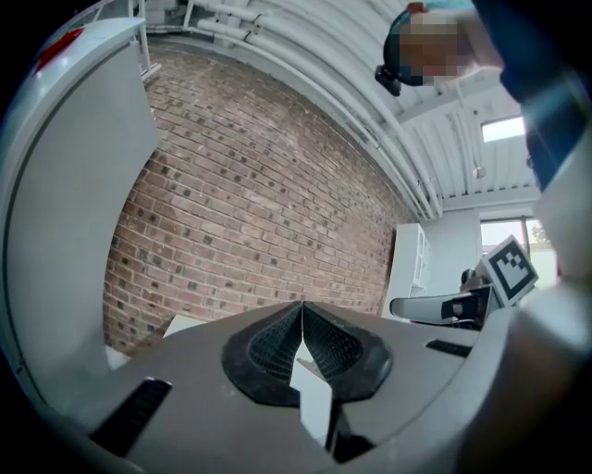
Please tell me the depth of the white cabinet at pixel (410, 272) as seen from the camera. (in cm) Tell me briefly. 116.4 cm, roughly.
